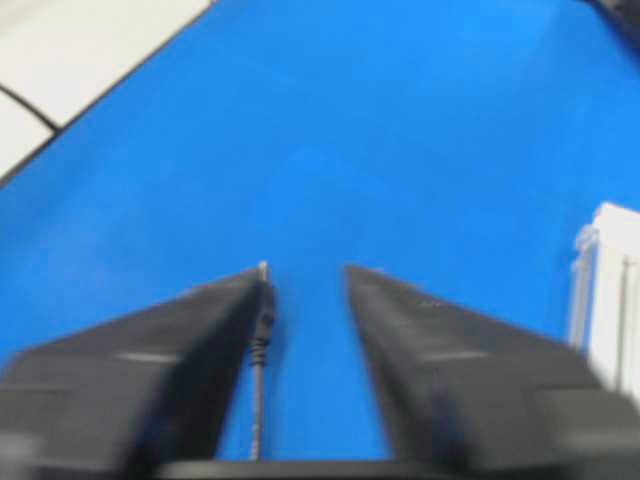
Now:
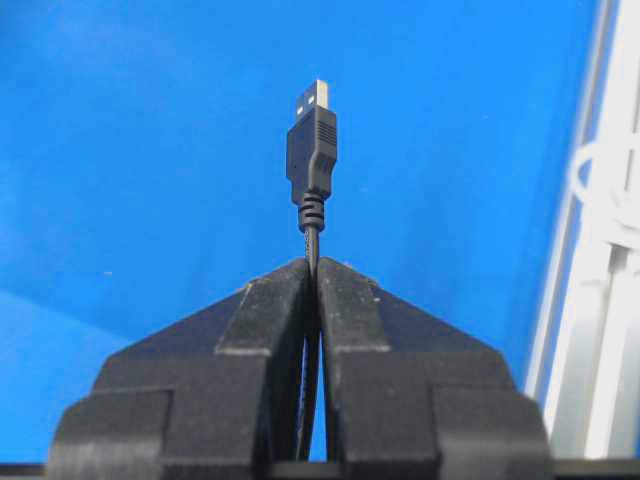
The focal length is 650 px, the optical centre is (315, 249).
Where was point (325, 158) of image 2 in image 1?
moved
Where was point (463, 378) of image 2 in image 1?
on the gripper
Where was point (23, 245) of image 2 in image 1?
out of view
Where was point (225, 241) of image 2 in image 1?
out of view
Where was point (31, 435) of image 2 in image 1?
out of view
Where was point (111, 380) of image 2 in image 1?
on the gripper
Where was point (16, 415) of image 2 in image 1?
out of view
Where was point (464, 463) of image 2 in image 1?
on the gripper
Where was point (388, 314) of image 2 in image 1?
on the gripper
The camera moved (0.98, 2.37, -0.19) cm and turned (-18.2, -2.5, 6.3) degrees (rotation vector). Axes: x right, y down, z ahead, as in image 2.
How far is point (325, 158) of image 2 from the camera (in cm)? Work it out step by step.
Same point in image 1: it moved, so can't triangulate
Depth ~ 16.6 cm
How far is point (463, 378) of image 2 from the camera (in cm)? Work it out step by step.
Same point in image 1: it moves with the camera, so can't triangulate
Depth ~ 7.5 cm
